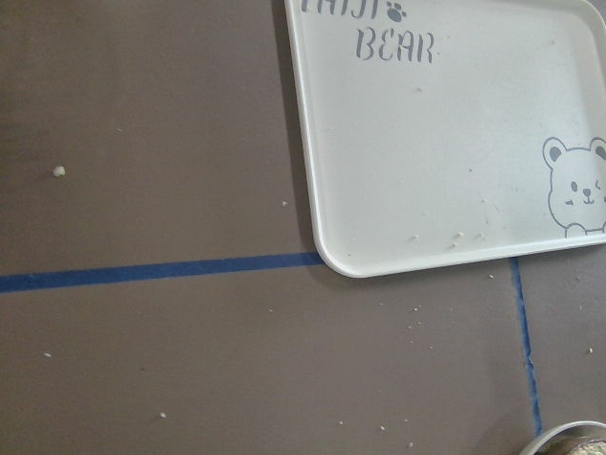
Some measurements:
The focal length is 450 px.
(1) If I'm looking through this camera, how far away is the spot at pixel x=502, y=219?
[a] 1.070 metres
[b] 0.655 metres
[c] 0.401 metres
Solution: c
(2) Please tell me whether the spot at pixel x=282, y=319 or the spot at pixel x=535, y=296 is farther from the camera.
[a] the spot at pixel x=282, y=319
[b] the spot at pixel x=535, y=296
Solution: b
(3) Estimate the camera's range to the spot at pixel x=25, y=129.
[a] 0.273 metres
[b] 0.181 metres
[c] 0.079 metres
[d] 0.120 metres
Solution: a
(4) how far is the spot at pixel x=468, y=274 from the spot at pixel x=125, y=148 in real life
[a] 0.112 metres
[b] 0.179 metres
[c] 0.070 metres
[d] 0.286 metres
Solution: d
